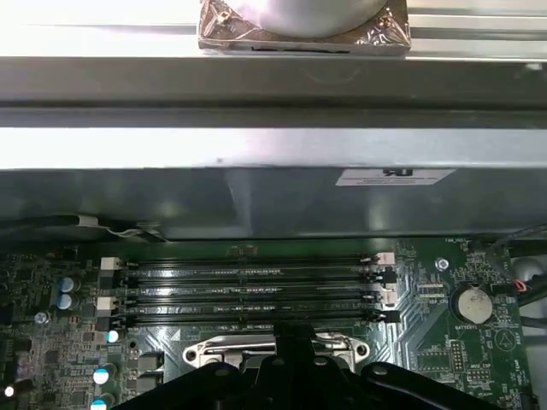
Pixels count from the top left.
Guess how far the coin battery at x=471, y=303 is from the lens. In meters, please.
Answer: 0.192 meters
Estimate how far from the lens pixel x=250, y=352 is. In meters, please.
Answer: 0.184 meters
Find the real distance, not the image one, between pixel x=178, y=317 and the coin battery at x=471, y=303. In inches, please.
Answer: 6.6 inches
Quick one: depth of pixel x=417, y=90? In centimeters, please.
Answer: 5.6 centimeters
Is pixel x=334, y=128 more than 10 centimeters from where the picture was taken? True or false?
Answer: False
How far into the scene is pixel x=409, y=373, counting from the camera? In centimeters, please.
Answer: 10.6 centimeters
